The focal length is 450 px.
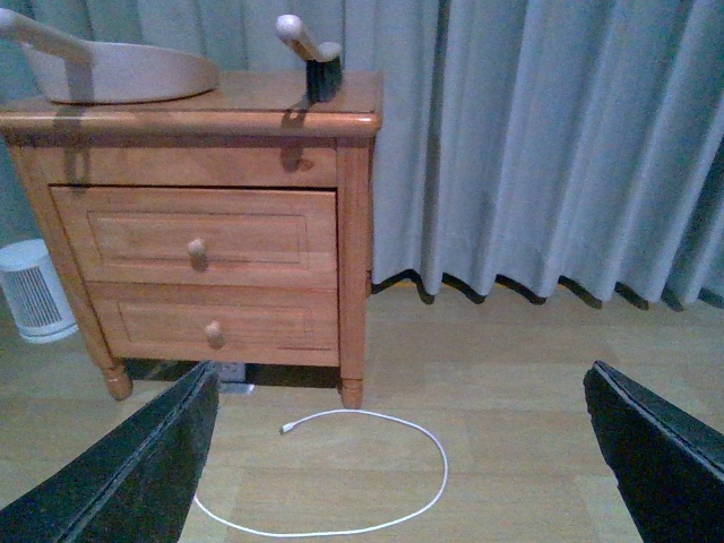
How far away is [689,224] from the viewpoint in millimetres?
994

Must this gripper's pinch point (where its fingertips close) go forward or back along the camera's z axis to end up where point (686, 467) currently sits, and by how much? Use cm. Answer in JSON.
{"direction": "back", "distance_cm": 2.7}

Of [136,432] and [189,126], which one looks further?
[189,126]

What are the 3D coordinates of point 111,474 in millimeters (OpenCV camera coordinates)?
(-38, 30, 67)

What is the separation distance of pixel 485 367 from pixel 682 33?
0.68m

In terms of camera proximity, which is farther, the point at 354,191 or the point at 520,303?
the point at 520,303

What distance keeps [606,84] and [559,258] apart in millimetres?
371

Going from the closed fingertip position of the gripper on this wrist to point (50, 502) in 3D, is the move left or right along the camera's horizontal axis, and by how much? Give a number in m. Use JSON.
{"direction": "left", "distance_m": 0.051}

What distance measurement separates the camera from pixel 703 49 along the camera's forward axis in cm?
78.7

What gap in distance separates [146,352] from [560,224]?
845 mm

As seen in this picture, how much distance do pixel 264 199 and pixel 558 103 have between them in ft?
2.06

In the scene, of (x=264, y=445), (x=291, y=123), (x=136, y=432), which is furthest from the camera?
(x=264, y=445)

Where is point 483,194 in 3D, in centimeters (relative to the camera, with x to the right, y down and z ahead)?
(26.1, -17.6, 96.6)

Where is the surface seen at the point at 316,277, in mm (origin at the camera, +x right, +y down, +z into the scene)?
(-65, 2, 638)

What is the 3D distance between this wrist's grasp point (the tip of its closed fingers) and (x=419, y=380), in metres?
0.80

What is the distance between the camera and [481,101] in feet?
2.88

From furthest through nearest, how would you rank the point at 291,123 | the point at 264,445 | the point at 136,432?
the point at 264,445 > the point at 291,123 > the point at 136,432

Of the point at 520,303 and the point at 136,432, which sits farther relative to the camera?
the point at 520,303

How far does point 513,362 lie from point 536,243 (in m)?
0.28

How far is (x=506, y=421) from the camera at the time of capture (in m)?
0.79

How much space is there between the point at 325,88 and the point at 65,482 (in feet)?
1.99

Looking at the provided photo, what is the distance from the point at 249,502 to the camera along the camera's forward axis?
0.65 metres

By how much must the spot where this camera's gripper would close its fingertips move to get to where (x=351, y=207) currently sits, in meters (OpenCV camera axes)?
(-0.022, -0.109, 0.472)

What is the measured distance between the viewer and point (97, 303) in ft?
2.18

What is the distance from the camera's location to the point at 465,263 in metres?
1.06

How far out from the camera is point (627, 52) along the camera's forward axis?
31.75 inches

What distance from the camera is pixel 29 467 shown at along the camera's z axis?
2.305 feet
